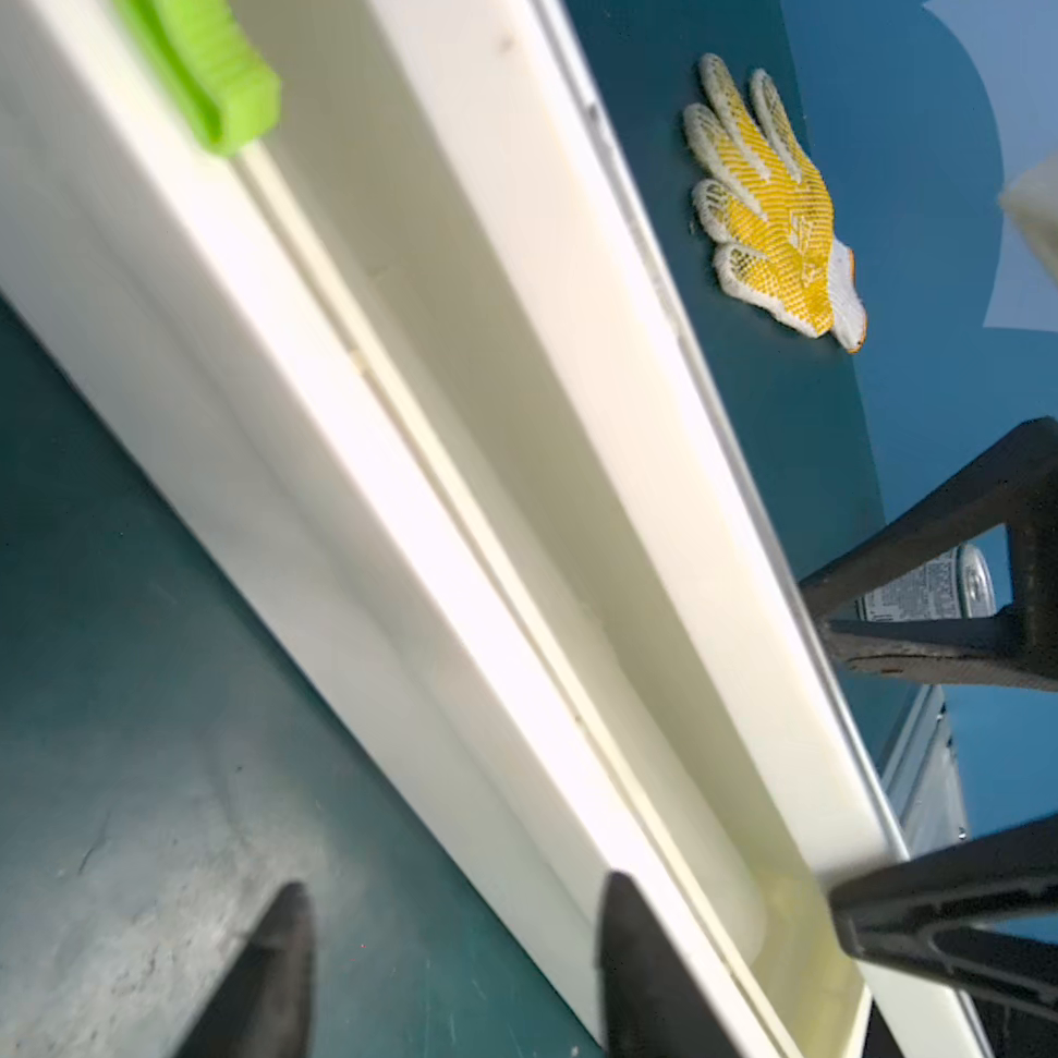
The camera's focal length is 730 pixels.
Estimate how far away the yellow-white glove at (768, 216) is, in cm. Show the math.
Actual span ≈ 16.2 cm
Edges: (715, 56), (809, 336)
Apparent span = √((809 - 715)² + (336 - 56)²) = 295 px
Distance from the camera = focal length · actual span / apparent span = 730 · 16.2 / 295 = 40.1 cm
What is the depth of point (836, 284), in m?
0.488
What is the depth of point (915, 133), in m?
0.512
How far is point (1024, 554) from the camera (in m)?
0.171
